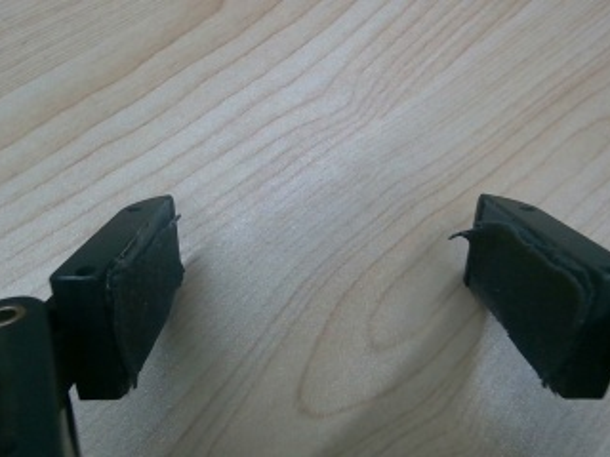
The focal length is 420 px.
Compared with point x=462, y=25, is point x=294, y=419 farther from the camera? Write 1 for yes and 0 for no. 0
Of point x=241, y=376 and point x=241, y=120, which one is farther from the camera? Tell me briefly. Probably point x=241, y=120.
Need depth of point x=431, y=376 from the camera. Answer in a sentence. Its depth is about 3.7 in.
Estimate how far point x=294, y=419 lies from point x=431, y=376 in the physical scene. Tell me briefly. Somewhere around 1.3 in.
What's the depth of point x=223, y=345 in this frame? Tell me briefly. 3.8 in.
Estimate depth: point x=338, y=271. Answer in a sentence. That's 4.1 in.
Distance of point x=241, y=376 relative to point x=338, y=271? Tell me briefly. 1.3 in
